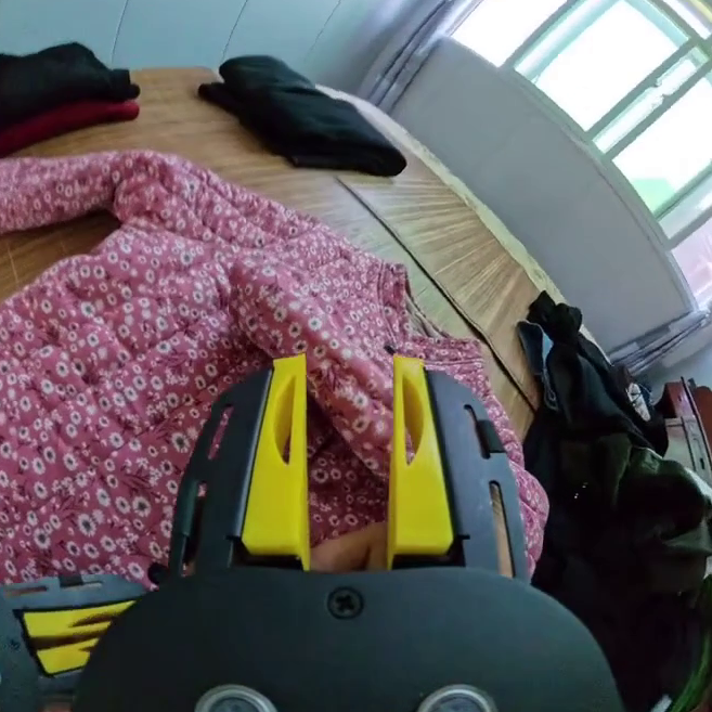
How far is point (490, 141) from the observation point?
167.5 centimetres

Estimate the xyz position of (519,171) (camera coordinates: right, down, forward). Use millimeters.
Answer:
(1091, -1252, 1680)

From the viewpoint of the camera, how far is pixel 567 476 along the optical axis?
496 millimetres

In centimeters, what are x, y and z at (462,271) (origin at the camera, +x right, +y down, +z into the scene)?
(29.0, -23.4, 79.4)

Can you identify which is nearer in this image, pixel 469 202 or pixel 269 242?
pixel 269 242

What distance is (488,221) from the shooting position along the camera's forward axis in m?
1.245

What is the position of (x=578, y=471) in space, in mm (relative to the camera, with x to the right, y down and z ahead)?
(446, 223, 484)

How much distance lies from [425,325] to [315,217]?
299mm

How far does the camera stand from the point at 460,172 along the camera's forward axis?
1.882 meters

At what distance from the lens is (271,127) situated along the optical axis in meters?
0.598

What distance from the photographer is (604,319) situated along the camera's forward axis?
1.783 meters

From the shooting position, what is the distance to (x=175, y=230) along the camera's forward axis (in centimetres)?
32.6

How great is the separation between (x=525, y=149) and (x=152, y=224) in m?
2.230

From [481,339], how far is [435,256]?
0.246 m

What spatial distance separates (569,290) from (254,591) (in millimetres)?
2424

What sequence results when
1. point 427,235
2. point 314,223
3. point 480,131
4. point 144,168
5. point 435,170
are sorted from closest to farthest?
point 144,168
point 314,223
point 427,235
point 435,170
point 480,131

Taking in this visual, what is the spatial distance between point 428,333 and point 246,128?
2.191ft

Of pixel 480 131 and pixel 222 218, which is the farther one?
pixel 480 131

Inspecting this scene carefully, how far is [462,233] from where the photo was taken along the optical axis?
0.955m

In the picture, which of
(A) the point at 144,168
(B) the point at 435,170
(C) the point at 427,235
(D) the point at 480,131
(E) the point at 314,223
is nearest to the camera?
(A) the point at 144,168

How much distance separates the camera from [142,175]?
308mm

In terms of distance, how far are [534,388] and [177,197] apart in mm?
821
